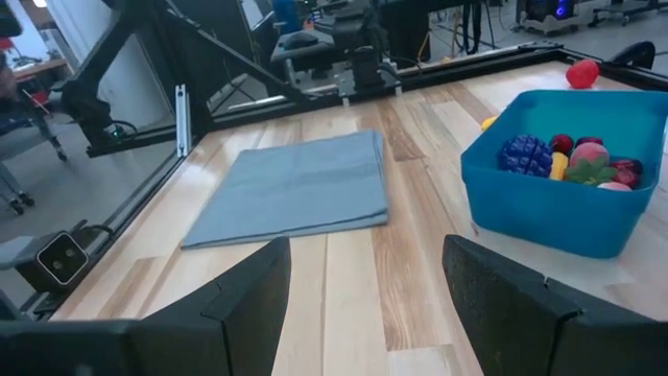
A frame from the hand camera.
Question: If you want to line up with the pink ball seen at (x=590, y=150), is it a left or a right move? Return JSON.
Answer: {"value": "right"}

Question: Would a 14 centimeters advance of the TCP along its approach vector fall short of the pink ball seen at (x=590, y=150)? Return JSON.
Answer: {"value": true}

